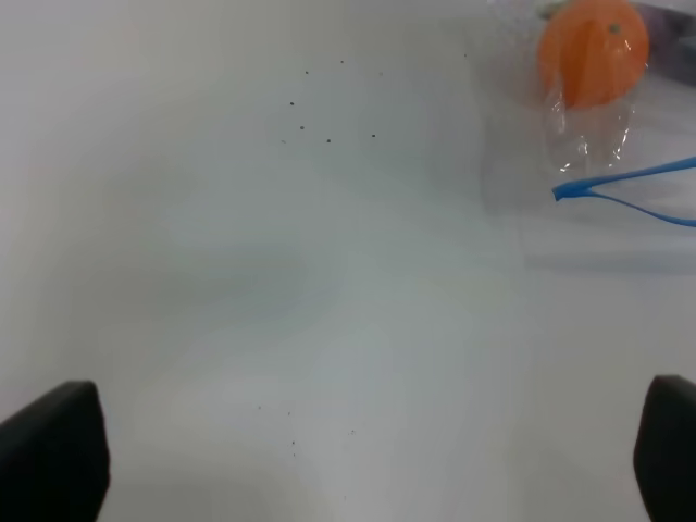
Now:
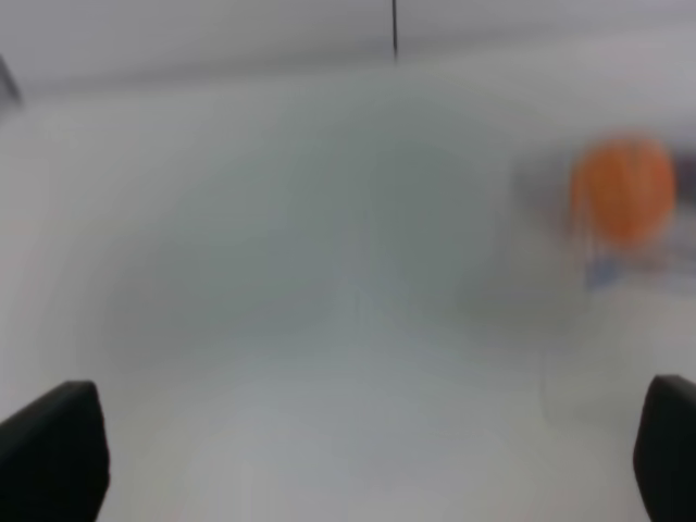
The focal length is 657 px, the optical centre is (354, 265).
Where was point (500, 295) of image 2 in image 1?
[485, 163]
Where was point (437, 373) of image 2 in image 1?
[411, 232]
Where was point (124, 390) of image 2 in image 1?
[73, 218]
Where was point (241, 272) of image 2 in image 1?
[212, 115]
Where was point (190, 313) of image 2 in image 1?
[152, 150]
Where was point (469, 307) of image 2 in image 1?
[451, 172]
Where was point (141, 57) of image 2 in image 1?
out of view
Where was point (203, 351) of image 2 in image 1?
[163, 188]
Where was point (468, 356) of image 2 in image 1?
[445, 219]
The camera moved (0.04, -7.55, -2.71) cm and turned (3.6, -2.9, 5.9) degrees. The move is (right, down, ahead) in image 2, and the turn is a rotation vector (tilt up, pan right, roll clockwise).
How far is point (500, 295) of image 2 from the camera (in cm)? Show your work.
Match in image 1: (485, 163)
Lens distortion: small
With the camera's turn undone = (485, 163) rotated by (-3.6, 2.9, -5.9) degrees = (510, 189)
Disparity in y = 189 − 295 = -106 px
Pixels from centre = 189 − 265 = -76 px
Depth = (focal length × move down − pixels from centre × move ahead) / disparity = (657 × (-7.55) − (-76) × (-2.71)) / (-106) = (-4960.35 − 205.96) / (-106) = -5166.31 / (-106) = 48.7 cm
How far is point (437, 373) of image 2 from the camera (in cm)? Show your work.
Match in image 1: (411, 232)
Lens distortion: small
With the camera's turn undone = (411, 232) rotated by (-3.6, 2.9, -5.9) degrees = (443, 266)
Disparity in y = 266 − 373 = -107 px
Pixels from centre = 266 − 265 = 1 px
Depth = (focal length × move down − pixels from centre × move ahead) / disparity = (657 × (-7.55) − 1 × (-2.71)) / (-107) = (-4960.35 − (-2.71)) / (-107) = -4957.64 / (-107) = 46.3 cm
